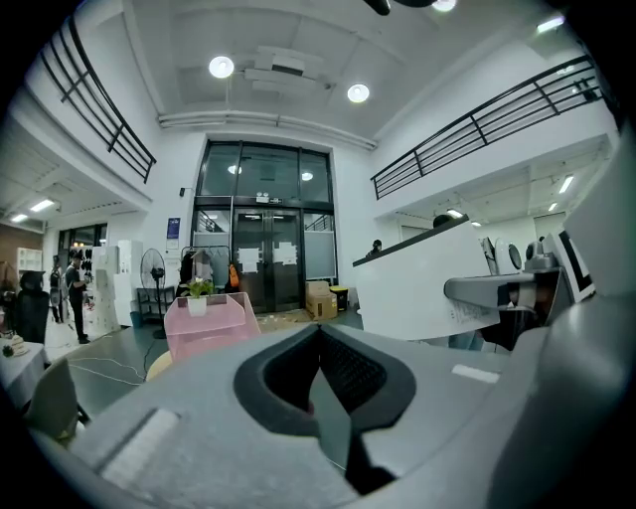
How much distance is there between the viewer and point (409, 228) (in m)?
4.79

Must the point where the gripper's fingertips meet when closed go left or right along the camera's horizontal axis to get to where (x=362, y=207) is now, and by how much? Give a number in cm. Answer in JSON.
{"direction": "right", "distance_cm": 128.4}

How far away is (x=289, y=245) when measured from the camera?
3557 mm

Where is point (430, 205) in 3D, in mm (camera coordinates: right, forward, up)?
(2864, 3127, 1188)

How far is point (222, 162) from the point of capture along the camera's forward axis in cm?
314.6

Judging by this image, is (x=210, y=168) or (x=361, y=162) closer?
(x=210, y=168)

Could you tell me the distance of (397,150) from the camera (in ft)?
10.98

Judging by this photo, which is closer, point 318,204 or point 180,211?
point 180,211

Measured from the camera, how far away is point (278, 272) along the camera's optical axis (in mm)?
3412

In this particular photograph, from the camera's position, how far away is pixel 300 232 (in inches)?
144.19

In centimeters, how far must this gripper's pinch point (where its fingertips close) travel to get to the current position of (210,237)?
369.3

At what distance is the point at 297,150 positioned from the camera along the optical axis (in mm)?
3871

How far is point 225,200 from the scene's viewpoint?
301.7cm

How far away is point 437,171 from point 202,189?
210.04 inches

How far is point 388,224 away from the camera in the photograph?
171.30 inches

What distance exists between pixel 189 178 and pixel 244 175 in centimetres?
133.2

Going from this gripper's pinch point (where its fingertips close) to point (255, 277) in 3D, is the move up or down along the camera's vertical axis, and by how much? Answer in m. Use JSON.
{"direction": "down", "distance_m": 0.517}

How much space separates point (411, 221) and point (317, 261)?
3819 millimetres

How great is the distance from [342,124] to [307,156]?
4.558 feet

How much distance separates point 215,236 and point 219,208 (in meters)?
0.65

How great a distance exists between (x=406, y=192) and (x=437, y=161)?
101.3cm

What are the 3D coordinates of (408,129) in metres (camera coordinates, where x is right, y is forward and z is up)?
(2.422, 2.886, 3.226)

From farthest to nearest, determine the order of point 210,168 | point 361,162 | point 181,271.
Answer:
1. point 361,162
2. point 210,168
3. point 181,271

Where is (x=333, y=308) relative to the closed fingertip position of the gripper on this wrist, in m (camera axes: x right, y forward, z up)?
(0.328, 2.742, -1.061)

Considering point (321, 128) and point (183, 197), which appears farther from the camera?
point (321, 128)

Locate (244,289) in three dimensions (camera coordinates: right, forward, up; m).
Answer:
(-1.592, 3.101, -0.831)

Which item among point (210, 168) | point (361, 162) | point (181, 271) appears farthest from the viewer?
point (361, 162)
